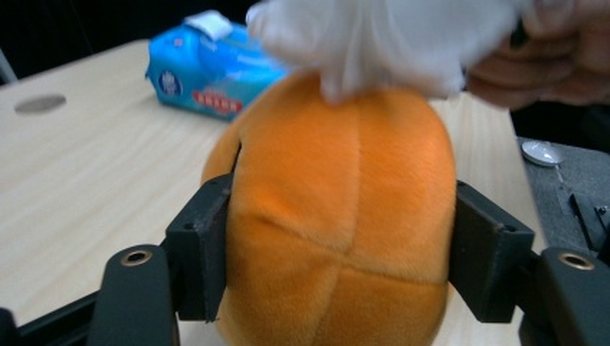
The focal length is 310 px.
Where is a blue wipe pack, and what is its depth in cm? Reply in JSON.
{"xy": [212, 69], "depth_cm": 30.8}
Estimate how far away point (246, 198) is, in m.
0.077
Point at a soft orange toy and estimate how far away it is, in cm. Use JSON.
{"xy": [341, 205], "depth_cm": 7.2}
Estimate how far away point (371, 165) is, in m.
0.075
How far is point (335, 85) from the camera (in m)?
0.078
